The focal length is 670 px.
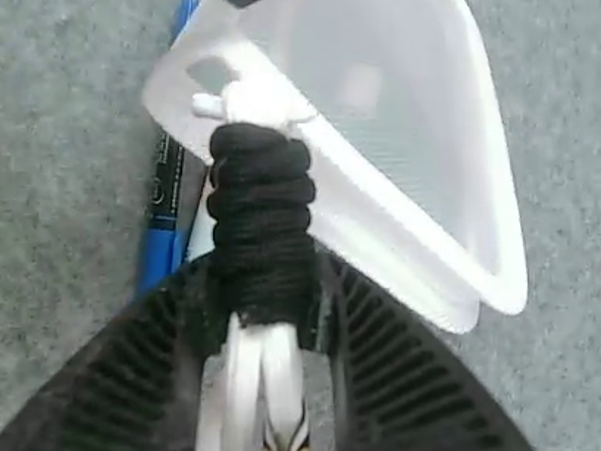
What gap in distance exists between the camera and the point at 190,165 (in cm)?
28.7

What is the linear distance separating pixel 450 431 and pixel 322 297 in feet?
0.12

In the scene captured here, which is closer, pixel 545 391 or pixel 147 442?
pixel 147 442

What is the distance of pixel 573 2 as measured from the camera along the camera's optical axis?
0.37m

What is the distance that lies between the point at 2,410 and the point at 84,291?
5.2 centimetres

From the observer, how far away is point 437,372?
0.329 feet

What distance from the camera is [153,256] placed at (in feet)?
0.90

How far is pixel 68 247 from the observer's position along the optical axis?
0.27m

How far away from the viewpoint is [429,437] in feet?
0.29

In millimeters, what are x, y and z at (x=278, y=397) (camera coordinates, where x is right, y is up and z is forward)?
(-4, -30, 118)

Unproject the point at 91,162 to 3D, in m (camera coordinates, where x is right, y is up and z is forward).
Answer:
(-0.085, 0.026, 0.272)

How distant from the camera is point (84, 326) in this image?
0.892 feet

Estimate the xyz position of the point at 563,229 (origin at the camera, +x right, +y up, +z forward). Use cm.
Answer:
(14.4, -0.2, 36.5)

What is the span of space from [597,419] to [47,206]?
30.7 centimetres

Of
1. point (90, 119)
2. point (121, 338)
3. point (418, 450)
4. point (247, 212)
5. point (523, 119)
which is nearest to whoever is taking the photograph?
point (418, 450)

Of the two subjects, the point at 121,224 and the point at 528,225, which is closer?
the point at 121,224

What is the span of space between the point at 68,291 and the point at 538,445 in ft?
0.82

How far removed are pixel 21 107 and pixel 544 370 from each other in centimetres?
28.6

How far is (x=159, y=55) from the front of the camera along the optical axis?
282 millimetres

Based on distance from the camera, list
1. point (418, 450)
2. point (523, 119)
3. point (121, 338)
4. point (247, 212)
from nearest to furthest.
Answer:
point (418, 450) < point (121, 338) < point (247, 212) < point (523, 119)

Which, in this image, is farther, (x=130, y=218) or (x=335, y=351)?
(x=130, y=218)

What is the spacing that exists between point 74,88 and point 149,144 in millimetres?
37

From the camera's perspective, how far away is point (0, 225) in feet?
0.85
